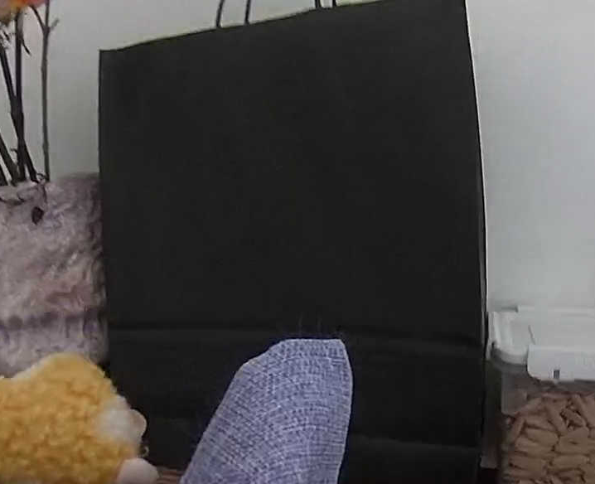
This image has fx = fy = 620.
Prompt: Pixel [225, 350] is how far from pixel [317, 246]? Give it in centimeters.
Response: roughly 9.2 centimeters

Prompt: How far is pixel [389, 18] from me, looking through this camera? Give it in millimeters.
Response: Its depth is about 332 millimeters.

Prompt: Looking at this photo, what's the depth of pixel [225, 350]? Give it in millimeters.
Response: About 390 millimeters from the camera.

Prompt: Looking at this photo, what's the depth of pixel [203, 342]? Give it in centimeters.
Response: 39.5 centimeters, roughly.

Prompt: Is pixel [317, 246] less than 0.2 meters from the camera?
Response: No.

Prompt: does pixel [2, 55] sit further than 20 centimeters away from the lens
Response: Yes.

